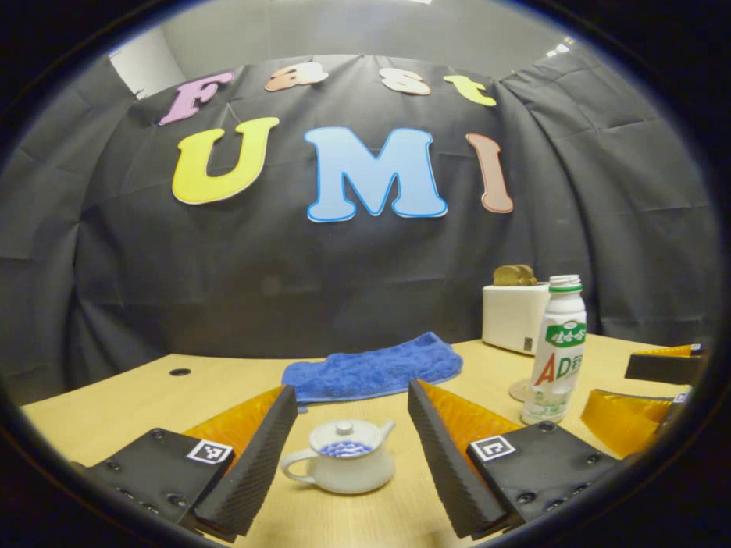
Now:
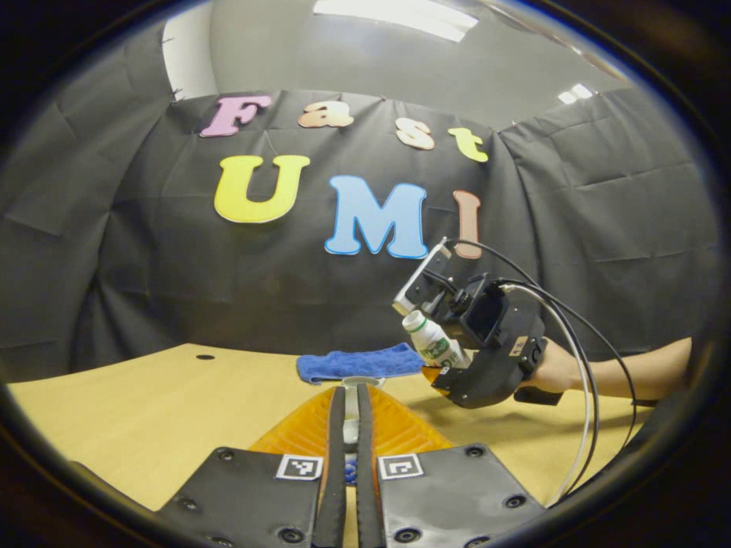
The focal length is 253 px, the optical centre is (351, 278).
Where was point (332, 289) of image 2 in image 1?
[325, 270]
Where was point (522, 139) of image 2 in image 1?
[527, 85]
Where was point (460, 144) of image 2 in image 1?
[460, 90]
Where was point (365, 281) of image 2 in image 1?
[368, 254]
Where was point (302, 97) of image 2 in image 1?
[268, 67]
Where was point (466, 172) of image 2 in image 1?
[475, 115]
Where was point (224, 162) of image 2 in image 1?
[182, 143]
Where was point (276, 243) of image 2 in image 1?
[249, 222]
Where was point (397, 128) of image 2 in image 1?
[382, 77]
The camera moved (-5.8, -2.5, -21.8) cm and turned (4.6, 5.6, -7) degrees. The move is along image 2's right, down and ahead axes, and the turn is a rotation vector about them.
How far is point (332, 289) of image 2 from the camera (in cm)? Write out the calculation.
In image 1: (325, 270)
Lens distortion: small
Without the rotation = (325, 270) rotated by (-4.6, -5.6, 7) degrees = (300, 286)
Parallax in x = 300 - 332 = -32 px
Pixels from centre = 300 - 351 = -51 px
Depth = (focal length * move right - pixels from centre * move ahead) / parallax = (253 * (-5.8) - (-51) * (-21.8)) / (-32) = (-1467.4 - 1111.8) / (-32) = -2579.2 / (-32) = 80.6 cm
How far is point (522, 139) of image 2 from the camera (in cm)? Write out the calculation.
In image 1: (527, 85)
Lens distortion: too large to triangulate
Depth ≈ 92.2 cm
